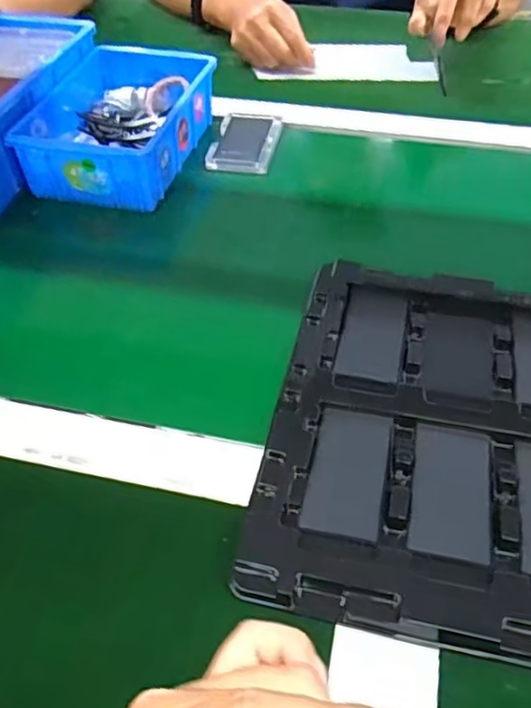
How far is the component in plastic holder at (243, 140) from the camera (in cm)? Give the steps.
Edges: (205, 168), (281, 120)
Physical size ≈ 9.0 cm
Apparent size = √((281 − 205)² + (168 − 120)²) = 90 px
Focal length ≈ 640 px
Distance from the camera = focal length × physical size ÷ apparent size = 640 × 9.0 ÷ 90 = 64.0 cm
